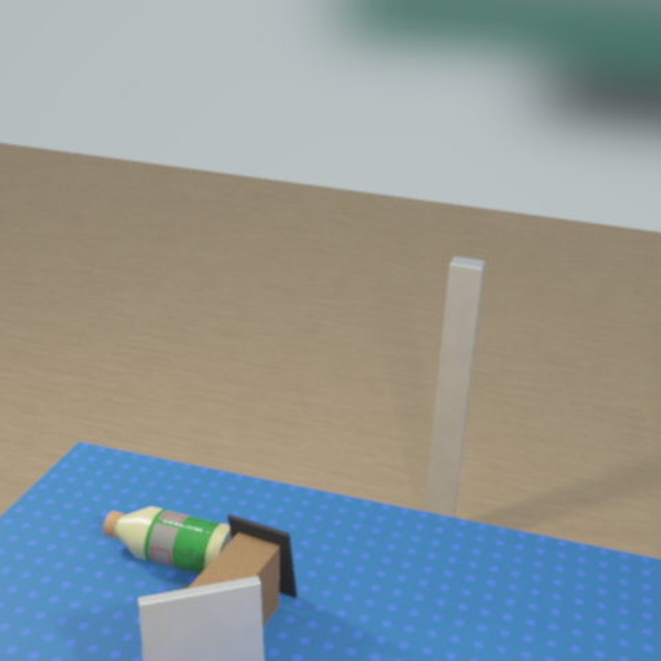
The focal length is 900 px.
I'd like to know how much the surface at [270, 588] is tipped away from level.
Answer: Approximately 90 deg
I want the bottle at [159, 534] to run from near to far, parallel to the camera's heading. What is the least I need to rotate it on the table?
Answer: Approximately 72 deg
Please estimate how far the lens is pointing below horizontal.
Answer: Approximately 26 deg
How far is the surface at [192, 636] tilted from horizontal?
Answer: Approximately 77 deg
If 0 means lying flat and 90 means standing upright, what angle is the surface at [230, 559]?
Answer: Approximately 0 deg
